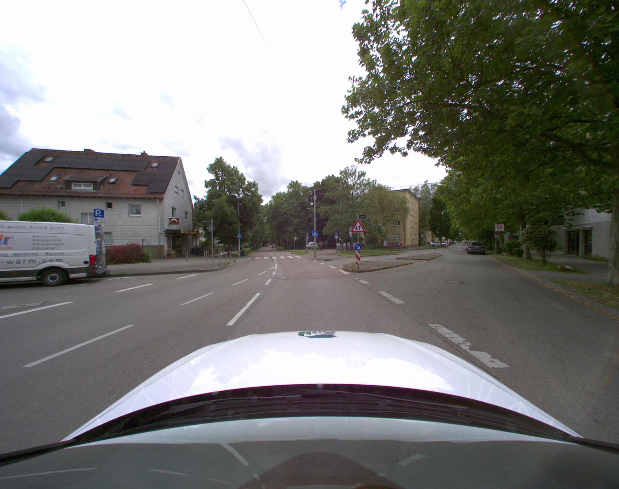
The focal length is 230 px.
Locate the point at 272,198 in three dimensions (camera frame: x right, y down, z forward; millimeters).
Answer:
(-11725, -12685, 65907)

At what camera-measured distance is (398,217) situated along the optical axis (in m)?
45.3

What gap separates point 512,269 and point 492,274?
142 inches

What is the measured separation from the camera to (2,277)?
331 inches

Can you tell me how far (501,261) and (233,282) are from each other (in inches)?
755

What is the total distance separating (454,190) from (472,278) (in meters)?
13.9

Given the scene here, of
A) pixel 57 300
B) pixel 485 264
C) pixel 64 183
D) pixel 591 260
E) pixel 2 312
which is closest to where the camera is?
pixel 2 312

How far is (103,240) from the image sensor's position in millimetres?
11074

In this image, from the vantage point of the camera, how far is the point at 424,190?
73.8 meters

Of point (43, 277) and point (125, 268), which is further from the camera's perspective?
point (125, 268)

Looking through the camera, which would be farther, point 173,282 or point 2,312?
point 173,282

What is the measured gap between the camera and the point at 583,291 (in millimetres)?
6208

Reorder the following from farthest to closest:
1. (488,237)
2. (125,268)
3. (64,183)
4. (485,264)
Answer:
(488,237), (64,183), (485,264), (125,268)

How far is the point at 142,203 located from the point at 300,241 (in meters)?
40.4

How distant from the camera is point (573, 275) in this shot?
1062 cm

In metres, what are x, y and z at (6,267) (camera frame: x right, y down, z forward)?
(-11.27, 0.87, 8.48)

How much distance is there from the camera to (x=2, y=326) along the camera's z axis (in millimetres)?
4719

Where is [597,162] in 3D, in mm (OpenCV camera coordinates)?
(7923, -2209, 6473)

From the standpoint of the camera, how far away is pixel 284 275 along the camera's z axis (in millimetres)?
11629

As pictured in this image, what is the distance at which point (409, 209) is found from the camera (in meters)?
47.0

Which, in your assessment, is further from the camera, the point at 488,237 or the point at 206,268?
the point at 488,237

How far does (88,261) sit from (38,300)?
3070 mm

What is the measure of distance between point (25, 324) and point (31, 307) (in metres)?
2.08
